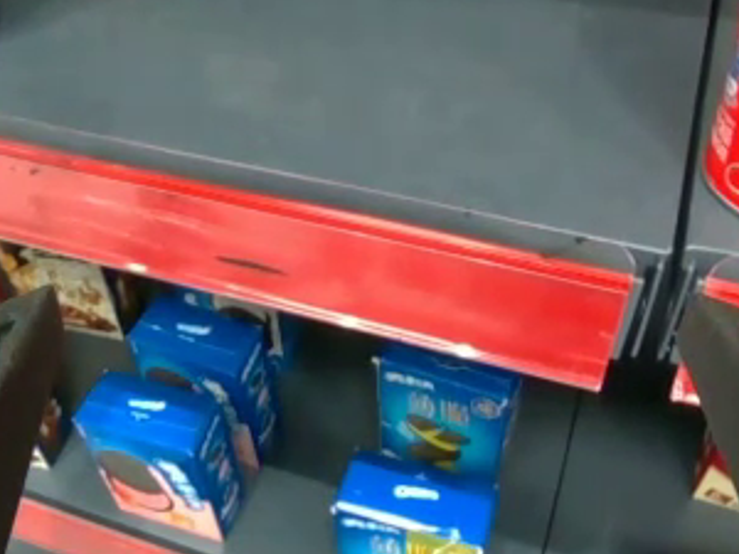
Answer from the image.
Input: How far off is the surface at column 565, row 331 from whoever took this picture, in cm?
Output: It's about 25.9 cm away.
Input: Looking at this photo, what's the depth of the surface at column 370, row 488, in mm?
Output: Maybe 498 mm.
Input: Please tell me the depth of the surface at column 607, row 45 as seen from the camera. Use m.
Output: Somewhere near 0.330 m.
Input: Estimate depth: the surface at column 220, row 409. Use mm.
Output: Looks like 558 mm.
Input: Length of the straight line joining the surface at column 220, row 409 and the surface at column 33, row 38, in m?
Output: Roughly 0.287 m.
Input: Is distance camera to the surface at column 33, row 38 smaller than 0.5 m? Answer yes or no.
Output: Yes.
